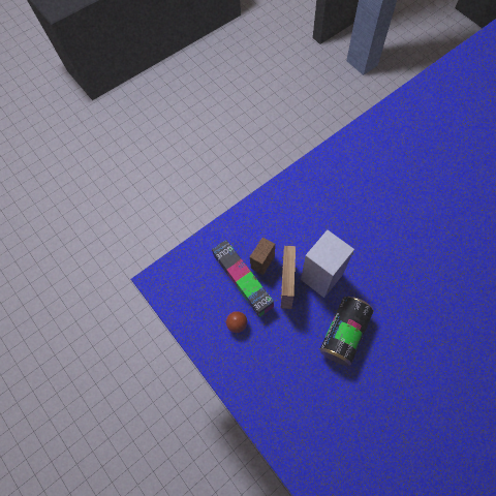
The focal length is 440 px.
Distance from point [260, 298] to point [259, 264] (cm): 6.8 cm
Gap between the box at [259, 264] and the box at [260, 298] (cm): 1.1 cm
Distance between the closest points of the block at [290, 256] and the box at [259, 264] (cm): 2.3 cm
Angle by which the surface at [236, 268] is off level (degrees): 0°
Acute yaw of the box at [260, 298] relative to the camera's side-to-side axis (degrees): 55°
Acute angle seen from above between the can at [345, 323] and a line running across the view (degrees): 62°
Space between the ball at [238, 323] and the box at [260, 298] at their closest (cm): 2.3 cm
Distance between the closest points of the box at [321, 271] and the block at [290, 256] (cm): 1.7 cm
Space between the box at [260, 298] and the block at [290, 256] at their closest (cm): 1.4 cm
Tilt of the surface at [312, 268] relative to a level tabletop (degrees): 89°
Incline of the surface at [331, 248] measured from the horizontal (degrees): 0°
